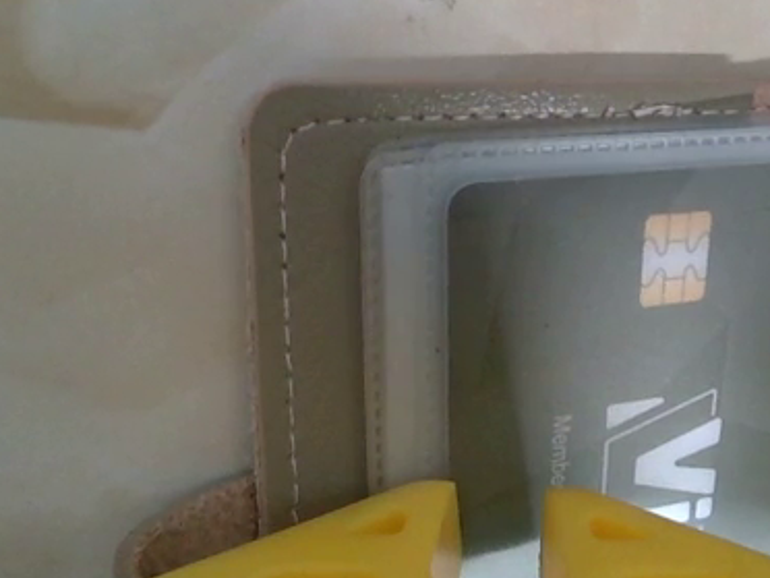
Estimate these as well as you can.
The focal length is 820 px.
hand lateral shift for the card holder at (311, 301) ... 1.9 cm to the left
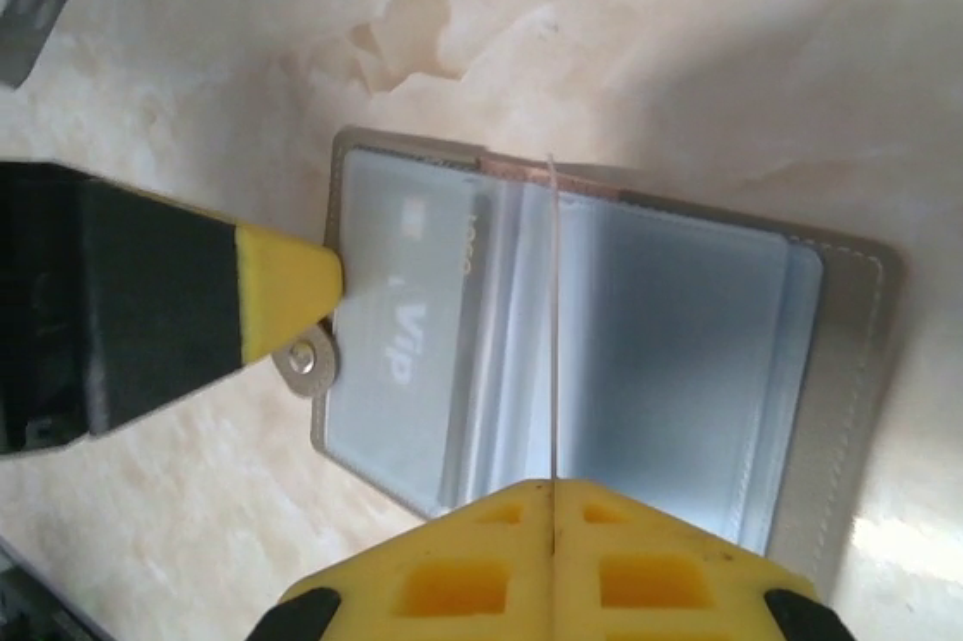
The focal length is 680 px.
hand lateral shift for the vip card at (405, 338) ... 4.0 cm to the left
